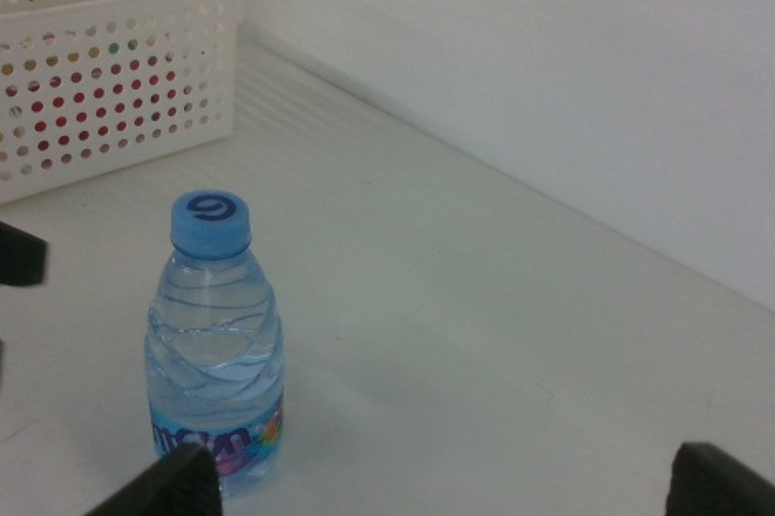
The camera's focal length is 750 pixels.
[request] Tell me the sideways offset of the bottle relative to the end effector. [centimetres] Answer in a sentence.
[reply] Centering the tool tip on the bottle calls for a sideways translation of 8.9 cm left.
[request] Would the bottle remain out ahead of the end effector after it moves 41 cm forward?
[reply] No.
